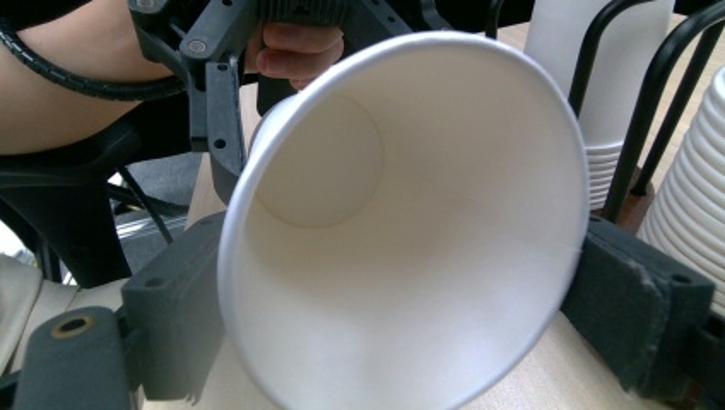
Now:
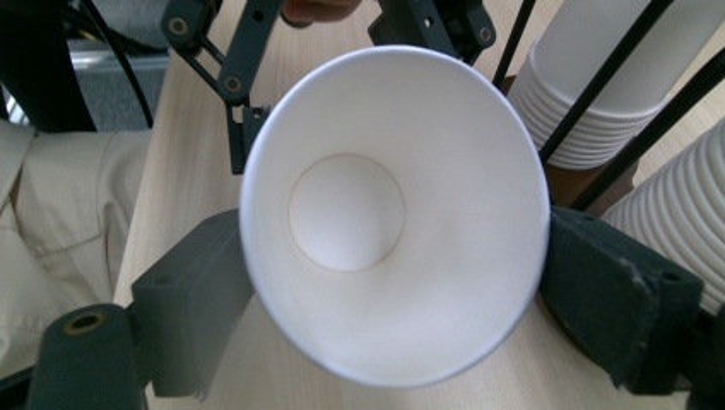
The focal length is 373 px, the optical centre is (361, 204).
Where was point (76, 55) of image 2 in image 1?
[123, 226]
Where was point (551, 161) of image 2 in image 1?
hidden
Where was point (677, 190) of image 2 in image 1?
[684, 188]
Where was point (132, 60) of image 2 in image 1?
[170, 220]
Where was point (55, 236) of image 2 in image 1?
hidden
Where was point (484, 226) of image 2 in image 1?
[483, 253]
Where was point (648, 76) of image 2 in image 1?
[617, 103]
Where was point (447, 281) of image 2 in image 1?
[462, 322]
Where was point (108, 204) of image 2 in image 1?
hidden
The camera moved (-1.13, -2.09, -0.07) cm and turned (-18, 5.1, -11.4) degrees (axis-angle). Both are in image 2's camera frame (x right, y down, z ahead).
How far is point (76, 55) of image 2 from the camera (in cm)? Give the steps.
Same point in image 1: (123, 226)
Lens distortion: small
Without the rotation = (123, 226) rotated by (18, -5.1, 11.4) degrees = (71, 47)
Shift in y = 47 - 55 = -8 px, too small to triangulate
Depth ~ 122.3 cm
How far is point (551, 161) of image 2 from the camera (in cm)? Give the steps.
Same point in image 1: hidden, so can't triangulate
Depth ~ 22.2 cm
